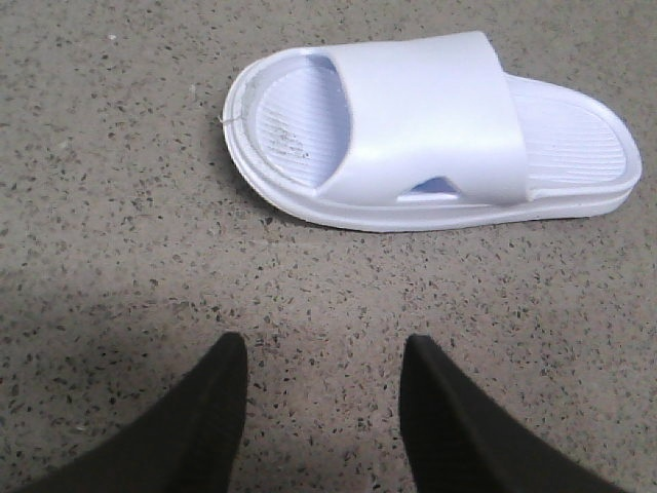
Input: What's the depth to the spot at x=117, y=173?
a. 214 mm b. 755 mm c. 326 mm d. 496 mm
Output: a
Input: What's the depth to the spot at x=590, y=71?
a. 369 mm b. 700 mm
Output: a
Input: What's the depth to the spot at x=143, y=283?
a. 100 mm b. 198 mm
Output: b
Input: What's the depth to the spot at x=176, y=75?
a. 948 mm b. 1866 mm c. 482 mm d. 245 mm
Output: d
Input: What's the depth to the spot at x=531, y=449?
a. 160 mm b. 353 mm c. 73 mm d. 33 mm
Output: c
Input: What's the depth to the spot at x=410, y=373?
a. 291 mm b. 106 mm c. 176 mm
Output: b
